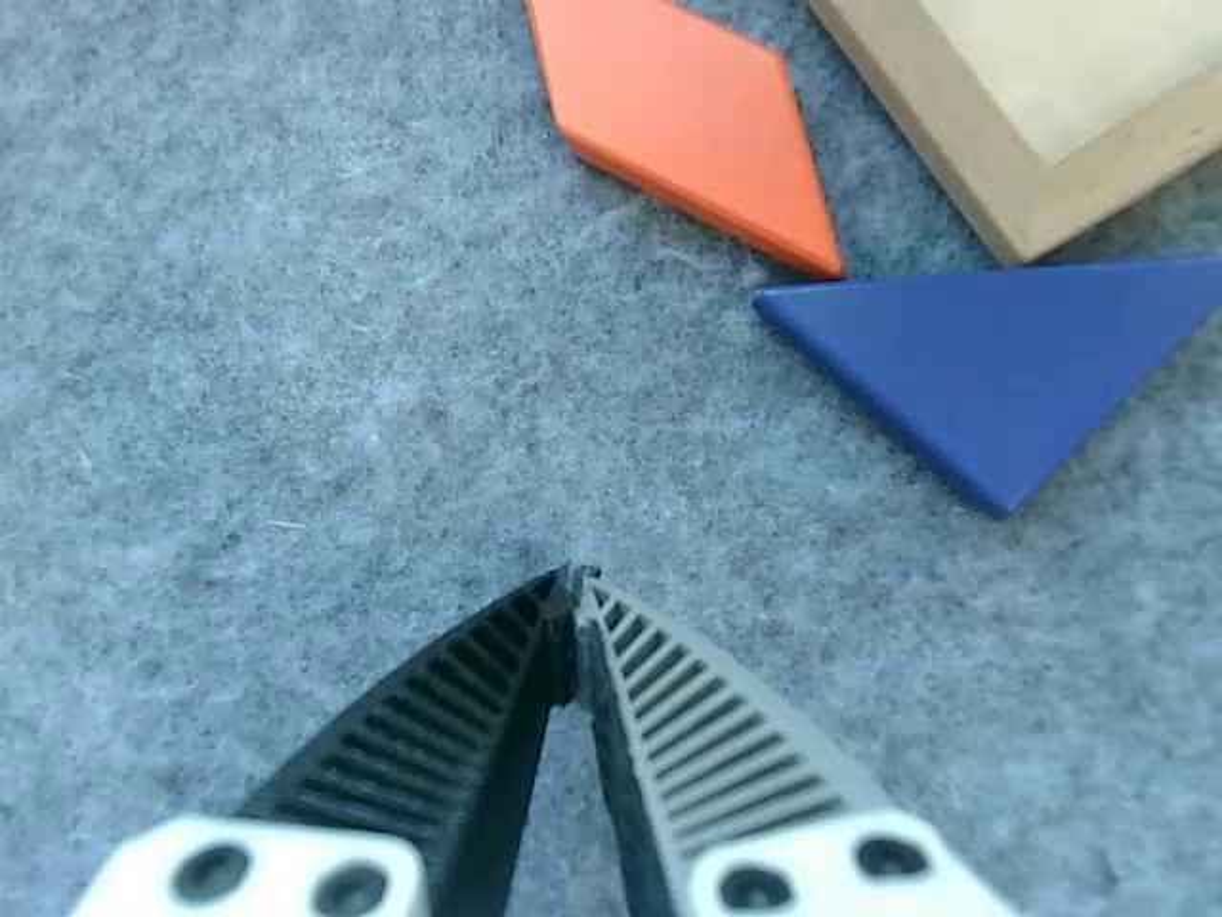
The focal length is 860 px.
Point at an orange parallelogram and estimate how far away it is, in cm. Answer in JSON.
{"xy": [676, 115], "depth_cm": 13.0}
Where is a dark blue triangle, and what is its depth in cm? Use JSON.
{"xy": [1011, 363], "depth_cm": 12.0}
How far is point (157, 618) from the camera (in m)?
0.149
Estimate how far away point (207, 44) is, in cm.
15.5
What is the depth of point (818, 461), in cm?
13.2
